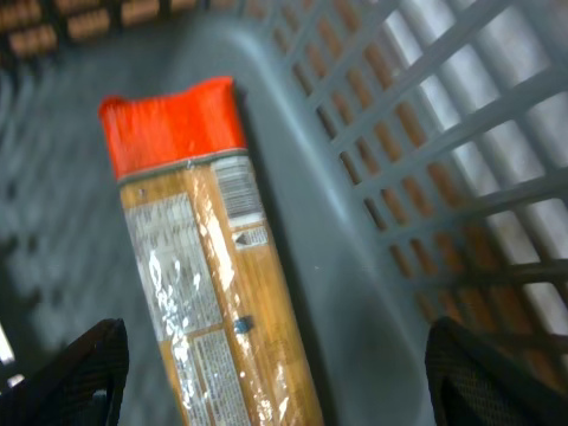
How much more remote from the camera is the surface at (314,95) than the surface at (243,281) (centimetres)? Digits only. 4.4
Work out how far the surface at (84,161) is from the camera's viewpoint. (Unit: centimetres) Digits only. 25.5
Distance, the surface at (140,327) to the surface at (314,95) (centimetres)? Digits only. 19.3
The surface at (275,77) or the surface at (20,42): which one is nearer the camera? surface at (20,42)
Camera distance of the surface at (140,327) (centimetres)? Digits only. 24.3
Guess how far the surface at (58,148) is from the lens. (Unit: centimetres) Digits only. 25.2
Distance from the surface at (243,281) to the surface at (84,161) (centimetres)? Digits only. 13.5
